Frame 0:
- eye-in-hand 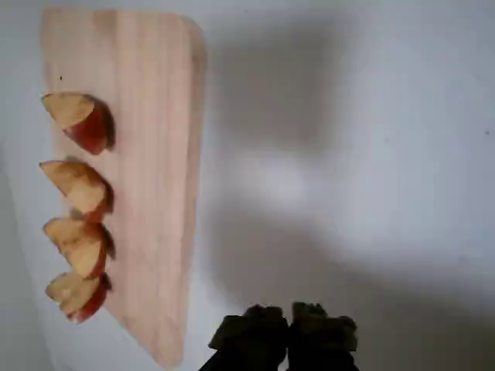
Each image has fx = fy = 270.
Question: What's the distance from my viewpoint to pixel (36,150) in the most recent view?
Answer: 0.206 m

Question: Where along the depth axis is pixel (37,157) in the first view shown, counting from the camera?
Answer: 0.209 m

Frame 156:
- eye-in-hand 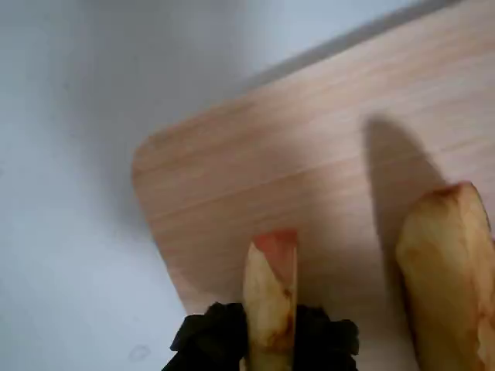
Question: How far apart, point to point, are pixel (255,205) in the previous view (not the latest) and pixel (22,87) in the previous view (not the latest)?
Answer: 0.193 m

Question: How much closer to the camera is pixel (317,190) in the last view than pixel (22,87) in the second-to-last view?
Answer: 0.081 m

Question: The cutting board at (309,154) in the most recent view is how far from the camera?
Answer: 0.102 m

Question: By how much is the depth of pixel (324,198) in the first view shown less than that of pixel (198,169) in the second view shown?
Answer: 0.031 m

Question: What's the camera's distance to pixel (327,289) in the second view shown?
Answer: 0.112 m

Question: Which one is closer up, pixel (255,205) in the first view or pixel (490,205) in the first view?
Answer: Pixel (490,205) in the first view

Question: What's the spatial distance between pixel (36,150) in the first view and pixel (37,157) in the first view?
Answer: 0.006 m

